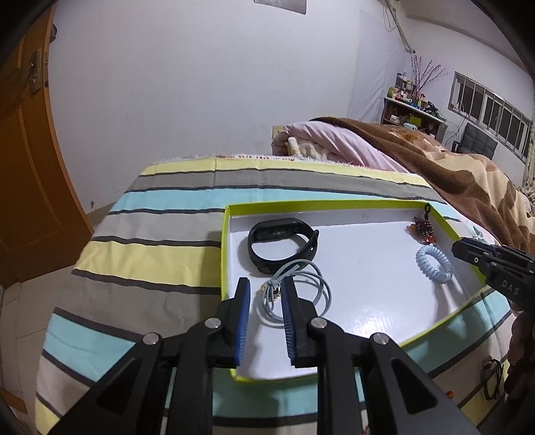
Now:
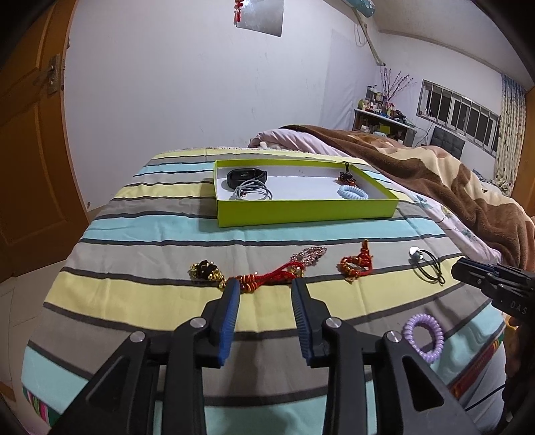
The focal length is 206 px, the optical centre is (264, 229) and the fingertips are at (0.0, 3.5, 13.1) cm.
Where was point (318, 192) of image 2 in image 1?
[389, 257]
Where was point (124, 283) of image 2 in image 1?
out of view
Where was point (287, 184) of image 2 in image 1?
[346, 239]
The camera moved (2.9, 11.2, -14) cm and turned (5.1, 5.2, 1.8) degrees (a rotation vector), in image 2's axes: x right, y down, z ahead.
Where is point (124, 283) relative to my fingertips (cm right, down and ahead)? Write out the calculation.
Same point in image 1: out of view, so can't triangulate
Estimated depth ≈ 15.5 cm
Right of the camera ≈ -13.0 cm
Down from the camera ≈ 5.0 cm
From the fingertips = (right, down, depth) − fingertips = (-13.0, 5.0, 15.5) − (0.0, 3.5, 13.1) = (-13.0, 1.5, 2.4) cm
Would closing now pinch that exact spot? no
